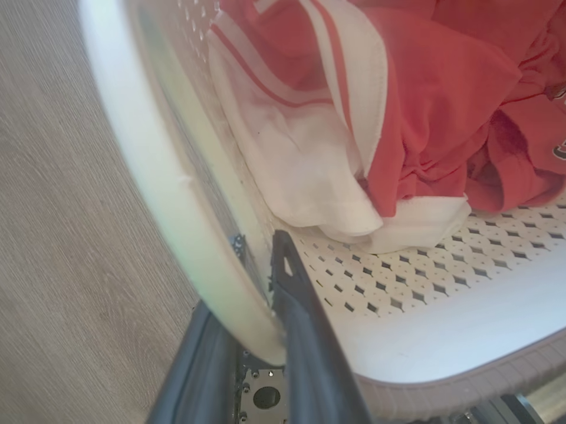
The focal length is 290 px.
Tell me the distance from the viewpoint to the point at (x=168, y=276). Measure in centimetres. A rough figure will do. Answer: Roughly 40 cm.
Distance, the point at (x=168, y=276) to the point at (x=284, y=215)? Measure in centimetres. A rough figure will do. Answer: Roughly 31 cm.
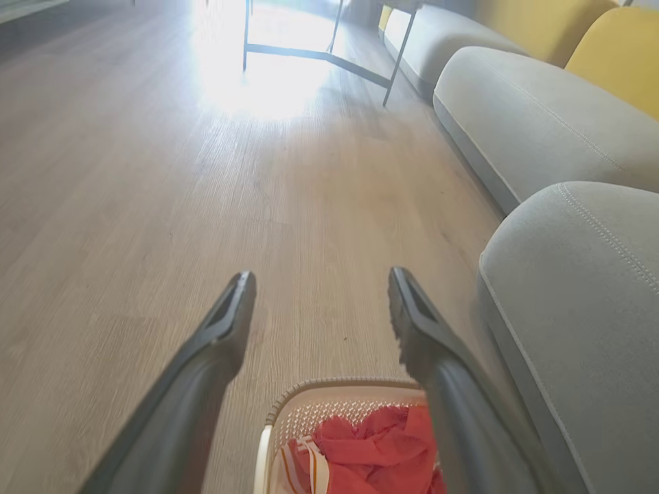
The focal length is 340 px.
Tell me the distance from the viewpoint to the point at (x=97, y=253). Measure in centimetres. A rough figure will do. Answer: Roughly 67 cm.
Distance, the basket at (x=305, y=412) to the point at (x=395, y=38)? Measure in centimetres. A rough figure will do. Answer: Roughly 236 cm.
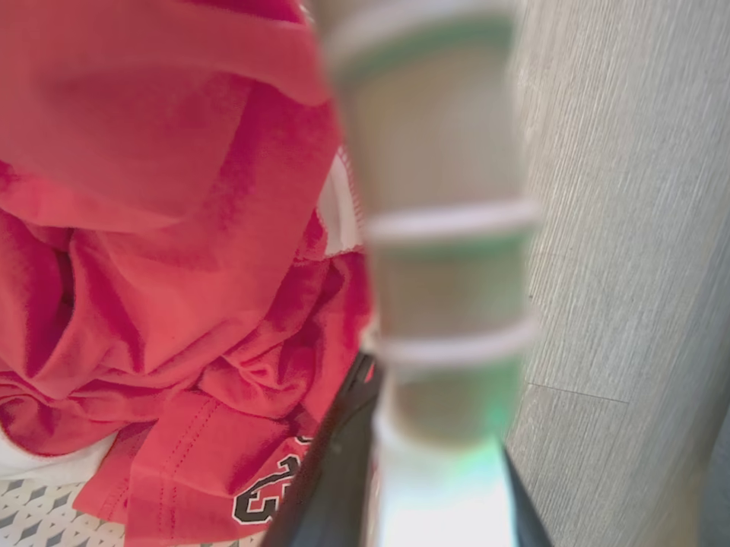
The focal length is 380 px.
Tell me the distance from the viewpoint to the point at (x=725, y=238). Measure in centimetres. A rough figure will do. Answer: Roughly 19 cm.
Distance, the point at (x=707, y=219) to the point at (x=576, y=181)? Measure in centimetres. A rough figure will do. Answer: Roughly 8 cm.
